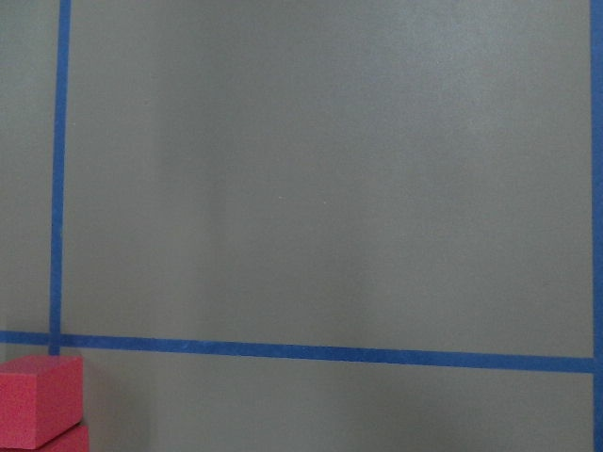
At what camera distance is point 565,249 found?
289mm

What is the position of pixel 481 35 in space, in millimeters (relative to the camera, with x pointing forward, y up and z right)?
(303, 132, 126)

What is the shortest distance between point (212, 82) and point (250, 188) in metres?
0.087

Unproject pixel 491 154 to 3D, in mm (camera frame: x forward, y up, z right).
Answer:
(299, 48, 131)

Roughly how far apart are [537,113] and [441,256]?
11.7 cm

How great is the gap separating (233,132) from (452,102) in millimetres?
160

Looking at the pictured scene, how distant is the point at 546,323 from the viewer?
289 millimetres

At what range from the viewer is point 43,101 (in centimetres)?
35.2

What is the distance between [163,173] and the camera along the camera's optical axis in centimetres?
33.4

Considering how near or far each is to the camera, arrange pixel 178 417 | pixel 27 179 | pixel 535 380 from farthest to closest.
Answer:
pixel 27 179 > pixel 178 417 > pixel 535 380

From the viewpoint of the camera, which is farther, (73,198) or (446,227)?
(73,198)

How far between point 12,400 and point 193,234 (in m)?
0.162

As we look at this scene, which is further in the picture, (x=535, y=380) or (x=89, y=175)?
(x=89, y=175)

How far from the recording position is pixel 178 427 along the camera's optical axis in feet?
1.063

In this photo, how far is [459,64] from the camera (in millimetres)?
305

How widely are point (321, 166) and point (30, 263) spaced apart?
0.246 m

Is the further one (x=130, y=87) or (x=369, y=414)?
(x=130, y=87)

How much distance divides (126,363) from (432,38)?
1.085ft

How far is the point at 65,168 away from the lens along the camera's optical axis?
34.7cm

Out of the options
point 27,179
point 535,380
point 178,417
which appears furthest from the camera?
point 27,179

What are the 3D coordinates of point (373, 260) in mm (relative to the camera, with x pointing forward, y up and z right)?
(308, -25, 51)

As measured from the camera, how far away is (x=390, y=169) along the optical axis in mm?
309

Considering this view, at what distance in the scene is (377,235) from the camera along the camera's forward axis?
308 millimetres
